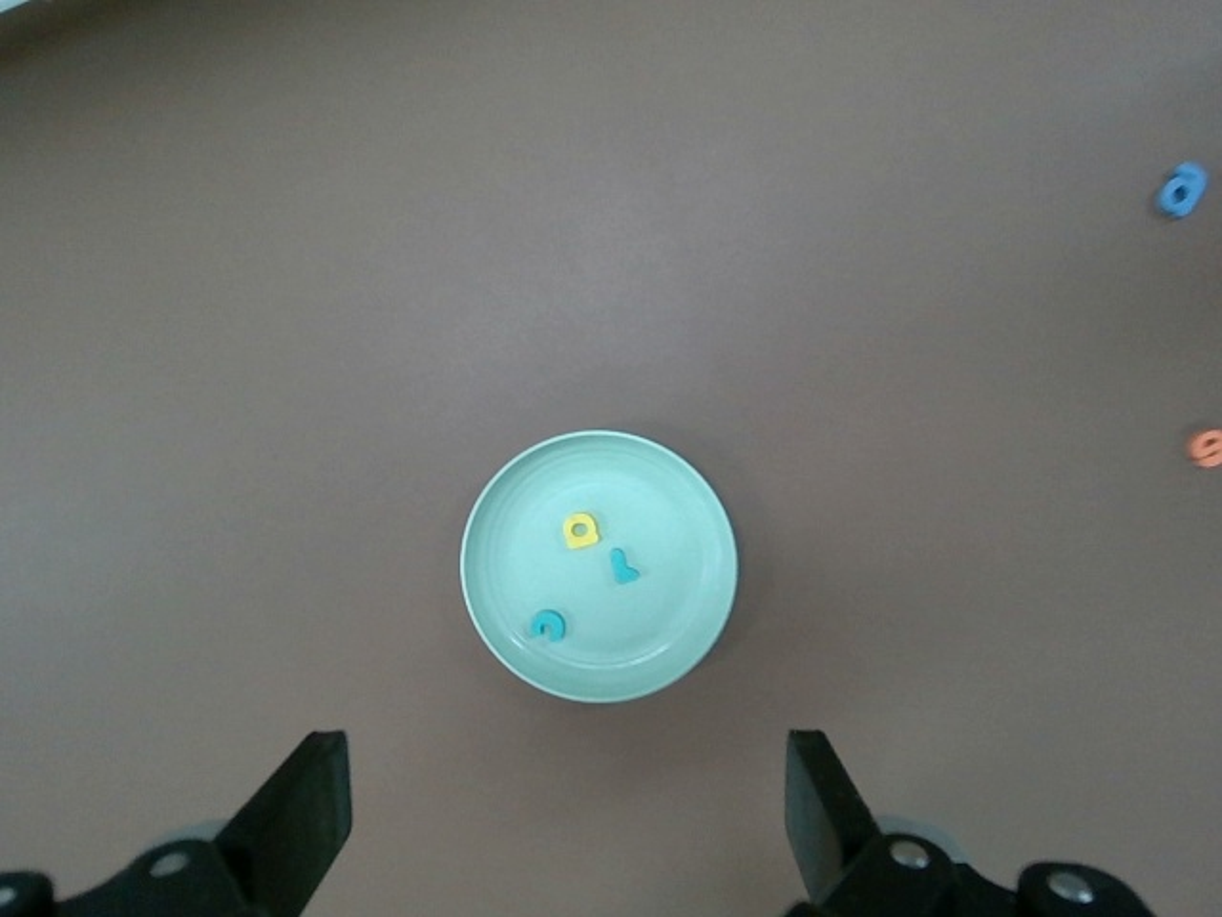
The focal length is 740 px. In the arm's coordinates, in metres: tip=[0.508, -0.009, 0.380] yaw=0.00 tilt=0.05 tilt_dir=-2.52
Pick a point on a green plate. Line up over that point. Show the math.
Green plate: pixel (642, 597)
Where the gripper would land: (626, 490)
Offset right in the picture ≈ 0.011 m
Offset up in the picture ≈ -0.079 m
Picture right, in the arm's axes = (cos(yaw), sin(yaw)) = (cos(0.00), sin(0.00)) = (1.000, 0.000)
Picture up, in the arm's axes = (-sin(yaw), cos(yaw)) = (0.000, 1.000)
Move = offset right · picture right + offset up · picture up = 0.011 · (1.000, 0.000) + (-0.079) · (0.000, 1.000) = (0.011, -0.079) m
Goal = tip + move = (0.508, -0.009) + (0.011, -0.079) = (0.519, -0.088) m
Distance to move = √(0.011² + (-0.079)²) = 0.080 m
Lined up already (within 0.02 m)? 0.080 ≥ 0.02, so no
